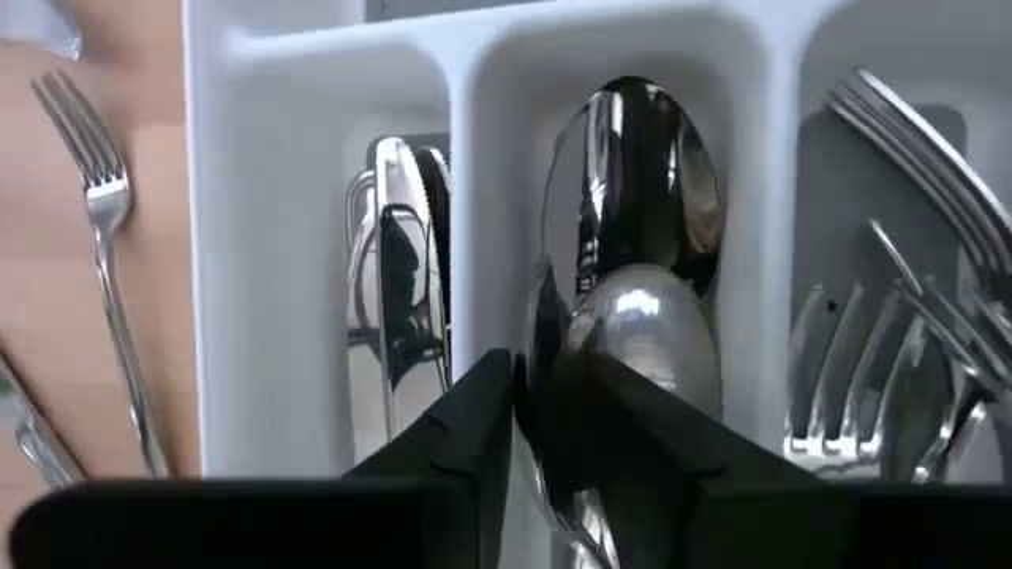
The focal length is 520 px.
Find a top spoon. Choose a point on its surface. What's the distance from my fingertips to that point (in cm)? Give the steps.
Where the fingertips would meet: pixel (554, 370), depth ≈ 10.9 cm
Top spoon: pixel (642, 331), depth ≈ 10.3 cm
Forward = object depth - fingertip depth = 10.3 - 10.9 = -0.6 cm
Right of the fingertips ≈ 1.7 cm
Down from the fingertips ≈ -0.9 cm
Distance = sqrt(forward^2 + right^2 + down^2) = sqrt((-0.6)^2 + 1.7^2 + (-0.9)^2) = 2.0 cm
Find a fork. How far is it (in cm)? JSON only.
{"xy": [103, 237], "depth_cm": 18.6}
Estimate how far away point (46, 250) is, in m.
0.196
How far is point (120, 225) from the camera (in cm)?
18.5
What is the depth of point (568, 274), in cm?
10.7
